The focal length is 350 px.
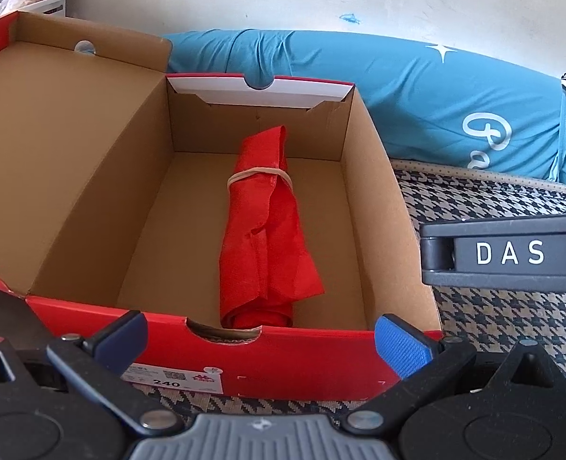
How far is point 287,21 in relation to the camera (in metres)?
0.478

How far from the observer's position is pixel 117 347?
0.362ft

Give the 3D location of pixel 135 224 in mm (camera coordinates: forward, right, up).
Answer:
(353, -155, 6)

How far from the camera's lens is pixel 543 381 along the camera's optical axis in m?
0.069

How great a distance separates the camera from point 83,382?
0.221ft

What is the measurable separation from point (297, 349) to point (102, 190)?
7.97 inches

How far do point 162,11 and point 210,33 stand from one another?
11.9 cm

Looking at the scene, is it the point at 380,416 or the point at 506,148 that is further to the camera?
the point at 506,148

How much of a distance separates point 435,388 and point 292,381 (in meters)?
0.173

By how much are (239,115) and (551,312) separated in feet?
1.493

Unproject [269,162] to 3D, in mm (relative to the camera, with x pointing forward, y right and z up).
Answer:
(382, -15, 73)

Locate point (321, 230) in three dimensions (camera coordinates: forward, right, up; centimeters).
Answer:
(39.2, 4.2, 0.0)

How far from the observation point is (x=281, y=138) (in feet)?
1.301

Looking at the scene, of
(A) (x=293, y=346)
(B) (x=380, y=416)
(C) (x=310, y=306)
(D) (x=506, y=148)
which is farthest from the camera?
(D) (x=506, y=148)

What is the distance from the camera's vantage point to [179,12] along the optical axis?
1.564 ft

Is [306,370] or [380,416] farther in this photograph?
[306,370]

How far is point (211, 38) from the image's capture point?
1.452ft

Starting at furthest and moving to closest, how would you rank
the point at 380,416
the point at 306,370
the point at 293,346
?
1. the point at 306,370
2. the point at 293,346
3. the point at 380,416

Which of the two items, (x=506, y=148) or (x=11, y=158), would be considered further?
(x=506, y=148)

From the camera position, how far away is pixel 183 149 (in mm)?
474

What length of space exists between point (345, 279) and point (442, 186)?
237 millimetres

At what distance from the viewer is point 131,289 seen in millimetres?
319

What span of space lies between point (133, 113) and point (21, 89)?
137mm
